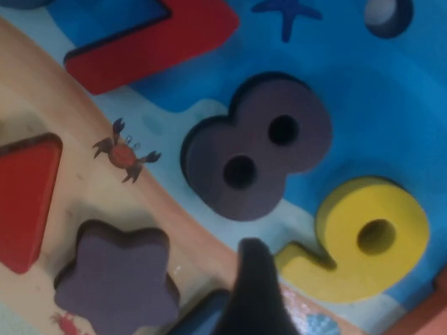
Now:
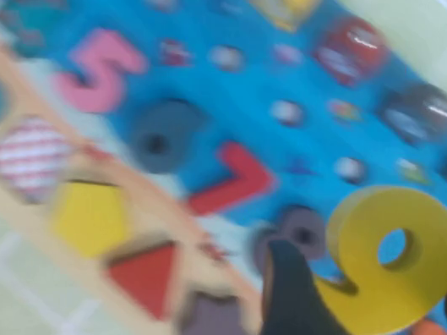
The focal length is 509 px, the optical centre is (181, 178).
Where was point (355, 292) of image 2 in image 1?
moved
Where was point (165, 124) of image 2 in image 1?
out of view
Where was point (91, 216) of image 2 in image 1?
out of view
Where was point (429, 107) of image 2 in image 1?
out of view
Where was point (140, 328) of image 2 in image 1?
out of view
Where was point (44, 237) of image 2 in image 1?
out of view
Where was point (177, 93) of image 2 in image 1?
out of view
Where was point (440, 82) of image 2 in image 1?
out of view
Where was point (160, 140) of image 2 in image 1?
out of view
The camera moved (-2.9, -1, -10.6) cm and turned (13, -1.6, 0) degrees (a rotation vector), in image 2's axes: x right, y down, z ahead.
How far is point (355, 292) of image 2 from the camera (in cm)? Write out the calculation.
Match in image 1: it moved, so can't triangulate
Depth ~ 12.5 cm
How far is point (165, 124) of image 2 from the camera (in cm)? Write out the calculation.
Match in image 1: out of view, so can't triangulate
Depth ~ 23.3 cm
